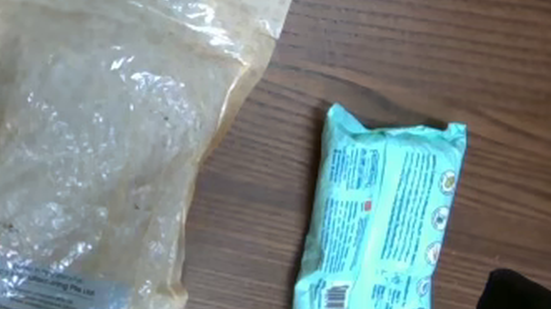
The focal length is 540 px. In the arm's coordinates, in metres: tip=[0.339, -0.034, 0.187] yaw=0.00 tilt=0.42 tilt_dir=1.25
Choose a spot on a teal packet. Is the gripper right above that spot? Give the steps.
Teal packet: at (390, 166)
Spot straight below the gripper: (164, 155)
Error right in the image ≈ 0.115 m
Error up in the image ≈ -0.008 m
Image right, in the arm's axes = (cos(yaw), sin(yaw)) = (cos(0.00), sin(0.00)) = (1.000, 0.000)
Image up, in the arm's axes = (-sin(yaw), cos(yaw)) = (0.000, 1.000)
Move = error right × image right + error up × image up = 0.115 × (1.000, 0.000) + (-0.008) × (0.000, 1.000) = (0.115, -0.008) m
New position = tip + move = (0.339, -0.034) + (0.115, -0.008) = (0.454, -0.042) m
Distance to move = √(0.115² + (-0.008)²) = 0.115 m
Lined up (within 0.02 m)? 0.115 ≥ 0.02, so no
